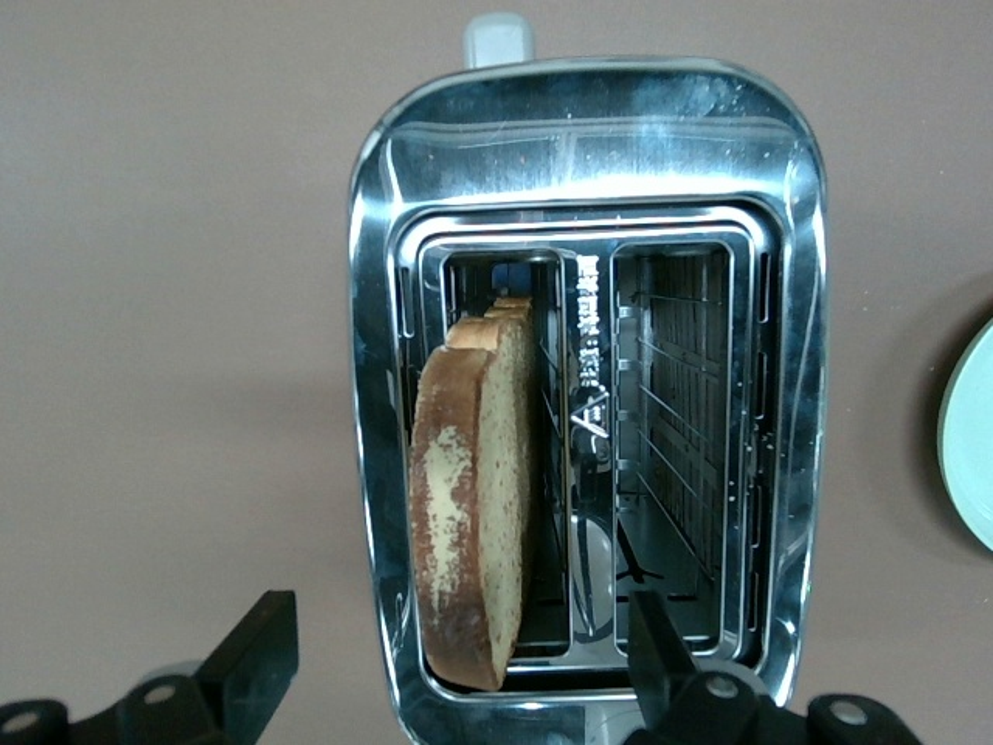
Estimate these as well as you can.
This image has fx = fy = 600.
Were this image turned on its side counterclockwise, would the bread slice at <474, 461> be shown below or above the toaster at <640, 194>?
below

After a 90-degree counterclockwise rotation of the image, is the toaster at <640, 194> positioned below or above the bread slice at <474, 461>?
above

